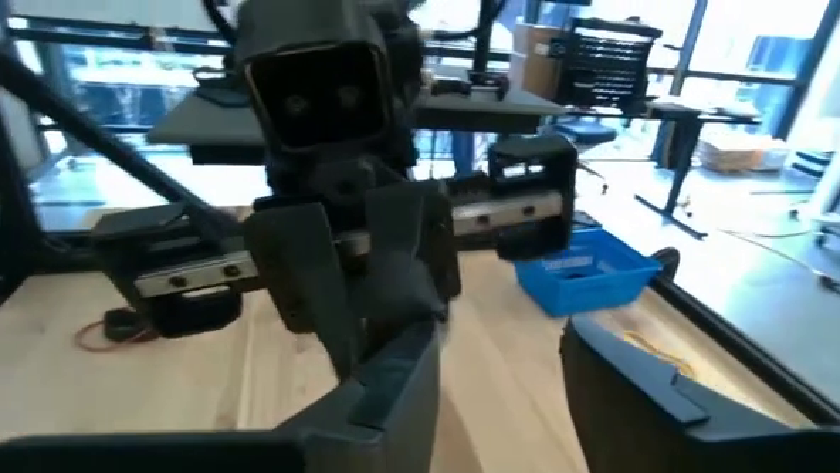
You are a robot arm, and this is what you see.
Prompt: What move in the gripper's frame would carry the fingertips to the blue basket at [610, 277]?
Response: right: 15.6 cm, down: 15.2 cm and forward: 38.5 cm

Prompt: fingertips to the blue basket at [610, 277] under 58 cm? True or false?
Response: true

